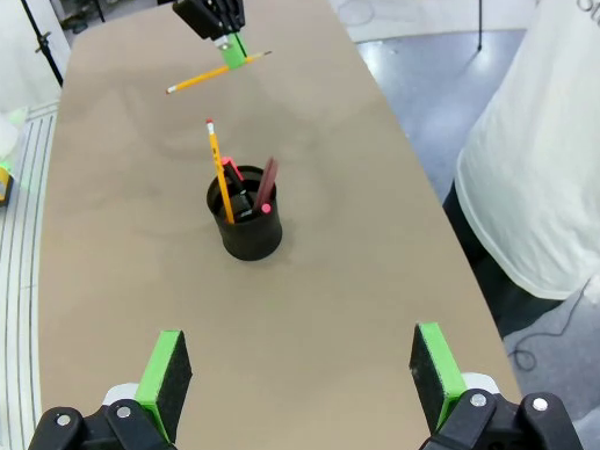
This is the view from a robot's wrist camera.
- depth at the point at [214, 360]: 48.4 centimeters
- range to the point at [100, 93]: 73.3 centimeters
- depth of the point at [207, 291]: 52.8 centimeters
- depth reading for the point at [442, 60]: 214.1 centimeters
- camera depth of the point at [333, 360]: 48.0 centimeters
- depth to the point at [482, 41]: 224.0 centimeters
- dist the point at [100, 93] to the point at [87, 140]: 12.6 centimeters
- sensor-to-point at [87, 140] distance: 67.1 centimeters
